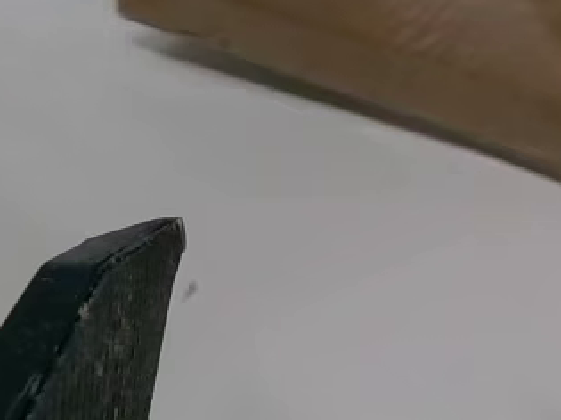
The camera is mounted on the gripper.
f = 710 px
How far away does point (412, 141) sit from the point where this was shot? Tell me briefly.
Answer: Roughly 255 millimeters from the viewpoint.
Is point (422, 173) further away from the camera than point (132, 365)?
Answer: Yes.
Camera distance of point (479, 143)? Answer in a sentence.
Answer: I'd estimate 254 millimeters.
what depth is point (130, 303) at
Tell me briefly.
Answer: Roughly 86 millimeters.
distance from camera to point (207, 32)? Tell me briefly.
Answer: About 261 millimeters.
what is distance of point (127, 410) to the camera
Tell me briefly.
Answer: Somewhere near 84 millimeters.
